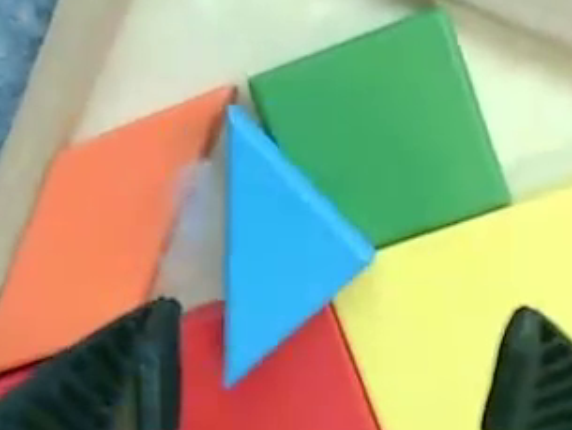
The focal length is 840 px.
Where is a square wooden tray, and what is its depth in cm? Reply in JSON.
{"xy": [53, 74], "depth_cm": 15.2}
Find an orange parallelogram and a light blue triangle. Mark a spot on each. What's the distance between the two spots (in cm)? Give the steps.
Orange parallelogram: pixel (102, 231), depth ~ 15.3 cm
Light blue triangle: pixel (278, 246), depth ~ 13.9 cm
Offset across the image ~ 3.1 cm
Depth offset = 15.3 - 13.9 = 1.4 cm
Straight-line distance = sqrt(offset across the image**2 + depth offset**2) = sqrt(3.1**2 + 1.4**2) = 3.4 cm
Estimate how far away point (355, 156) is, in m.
0.144
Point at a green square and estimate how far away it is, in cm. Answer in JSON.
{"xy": [381, 130], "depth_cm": 14.3}
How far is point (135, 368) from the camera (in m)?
0.108
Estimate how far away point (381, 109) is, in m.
0.142
